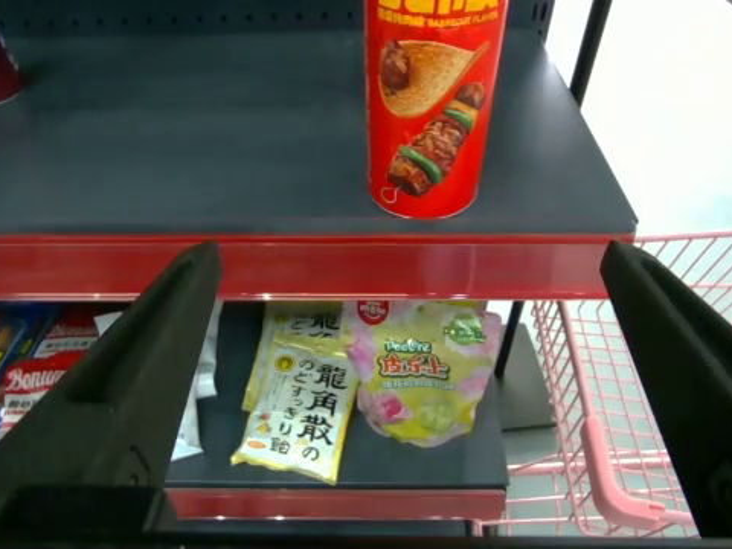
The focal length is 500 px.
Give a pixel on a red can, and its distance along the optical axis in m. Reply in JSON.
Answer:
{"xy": [430, 99], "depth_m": 0.232}

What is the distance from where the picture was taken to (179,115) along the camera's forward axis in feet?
1.264

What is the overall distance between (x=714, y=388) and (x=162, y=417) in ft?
0.310

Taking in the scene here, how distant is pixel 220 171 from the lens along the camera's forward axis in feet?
1.079

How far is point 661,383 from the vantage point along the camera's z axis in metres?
0.098

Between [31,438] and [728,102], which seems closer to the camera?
[31,438]

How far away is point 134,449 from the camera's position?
79mm

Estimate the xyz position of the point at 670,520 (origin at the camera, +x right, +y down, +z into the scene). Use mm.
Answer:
(226, 183, 369)

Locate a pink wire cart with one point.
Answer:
[601,470]

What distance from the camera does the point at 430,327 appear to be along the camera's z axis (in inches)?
20.89

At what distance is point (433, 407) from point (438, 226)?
34.9 cm

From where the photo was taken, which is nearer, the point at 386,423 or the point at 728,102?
the point at 386,423

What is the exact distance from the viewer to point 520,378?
117.8 centimetres

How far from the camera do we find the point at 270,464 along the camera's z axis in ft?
1.961

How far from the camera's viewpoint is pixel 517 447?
111.0cm

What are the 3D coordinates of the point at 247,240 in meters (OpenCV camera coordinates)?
(-0.067, -0.020, 0.286)

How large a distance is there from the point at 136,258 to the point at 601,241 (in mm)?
268

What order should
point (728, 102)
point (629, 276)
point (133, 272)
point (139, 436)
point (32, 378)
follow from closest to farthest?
point (139, 436)
point (629, 276)
point (133, 272)
point (32, 378)
point (728, 102)
